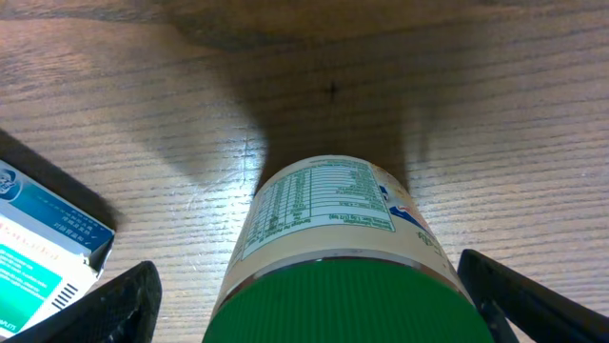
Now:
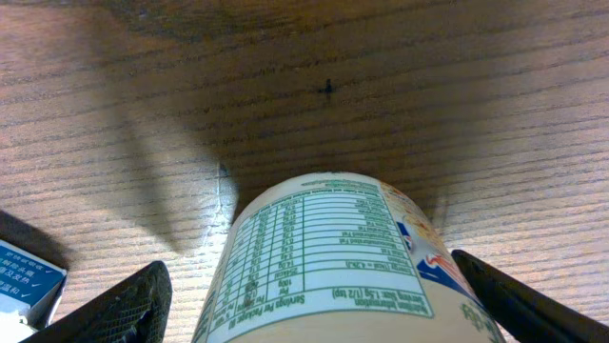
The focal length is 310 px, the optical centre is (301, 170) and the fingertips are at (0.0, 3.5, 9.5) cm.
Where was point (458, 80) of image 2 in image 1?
[429, 87]
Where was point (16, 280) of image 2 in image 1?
[81, 231]
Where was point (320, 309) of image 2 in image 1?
[321, 224]
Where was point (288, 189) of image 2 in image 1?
[300, 165]
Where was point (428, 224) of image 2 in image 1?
[404, 193]
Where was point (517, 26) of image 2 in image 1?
[473, 47]
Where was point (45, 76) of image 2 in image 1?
[122, 72]
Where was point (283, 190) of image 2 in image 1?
[296, 166]
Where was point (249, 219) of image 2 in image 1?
[270, 187]
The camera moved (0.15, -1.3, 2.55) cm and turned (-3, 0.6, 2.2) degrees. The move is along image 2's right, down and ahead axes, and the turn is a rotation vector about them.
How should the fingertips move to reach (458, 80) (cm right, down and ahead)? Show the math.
Same point in image 1: (429, 87)
Lens distortion: small
With the camera's turn undone = (429, 87) rotated by (3, -0.6, -2.2) degrees = (424, 65)
Shift in x = 424 - 458 = -34 px
Pixels from centre = 424 - 301 = 123 px
Depth = (focal length · move right - pixels from centre · move ahead) / shift = (310 · 0.15 - 123 · 2.55) / (-34) = (46.5 - 313.65) / (-34) = -267.15 / (-34) = 7.9 cm
Right of the camera = (x - centre x) · depth / focal length = (458 - 301) · 7.9 / 310 = 4.0 cm
Down from the camera = (y - centre y) · depth / focal length = (80 - 170) · 7.9 / 310 = -2.3 cm
From the fingertips = (right, down, depth) - fingertips = (4.0, -2.3, 7.9) - (0.0, 3.5, 9.5) = (4.0, -5.8, -1.6) cm
Between the fingers? no
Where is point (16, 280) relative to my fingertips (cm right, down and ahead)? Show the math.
Same point in image 1: (81, 231)
Lens distortion: small
With the camera's turn undone = (81, 231) rotated by (3, -0.6, -2.2) degrees = (80, 223)
Shift in x = 80 - 16 = 64 px
Pixels from centre = 80 - 301 = -221 px
Depth = (focal length · move right - pixels from centre · move ahead) / shift = (310 · 0.15 - (-221) · 2.55) / 64 = (46.5 - (-563.55)) / 64 = 610.05 / 64 = 9.5 cm
Right of the camera = (x - centre x) · depth / focal length = (16 - 301) · 9.5 / 310 = -8.7 cm
Down from the camera = (y - centre y) · depth / focal length = (280 - 170) · 9.5 / 310 = 3.4 cm
From the fingertips = (right, down, depth) - fingertips = (-8.7, 3.4, 9.5) - (0.0, 3.5, 9.5) = (-8.7, -0.1, 0.0) cm
Between the fingers? no
